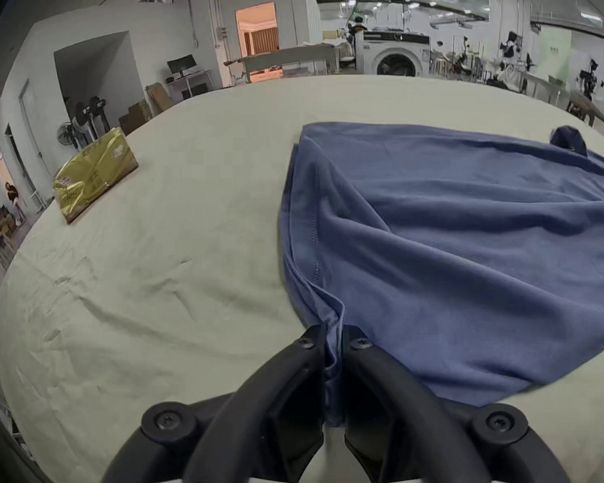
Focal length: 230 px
Prompt: What is the distance between the camera and the point at (502,87) (centimeters)? Answer in JSON.
Response: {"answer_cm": 253}

Prompt: Which is farther from the spot the photo was taken from, the point at (505,71) or the point at (254,46)? Answer in JSON.
Response: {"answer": "point at (254,46)"}

Prompt: What's the distance from my viewpoint to the point at (415,62) (centimeters)? Answer in JSON.
Response: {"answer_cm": 136}

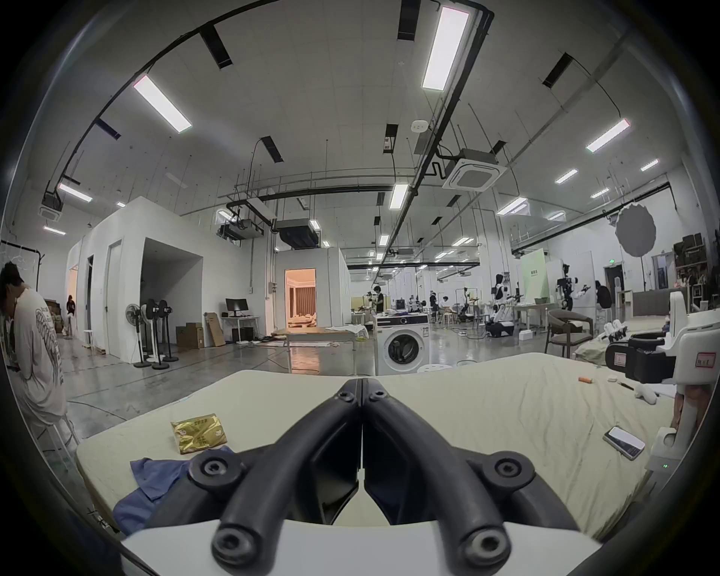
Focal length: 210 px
Prompt: What is the distance between the camera and the point at (201,243) (centimeters)? Answer in JSON.
Response: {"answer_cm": 451}

Prompt: Which is farther from the spot the photo was taken from, the point at (490,442) or the point at (363,137)? Answer in JSON.
Response: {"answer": "point at (363,137)"}

Prompt: What's the distance from my viewpoint to the point at (529,257) (centimeters)? Answer in JSON.
Response: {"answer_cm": 467}

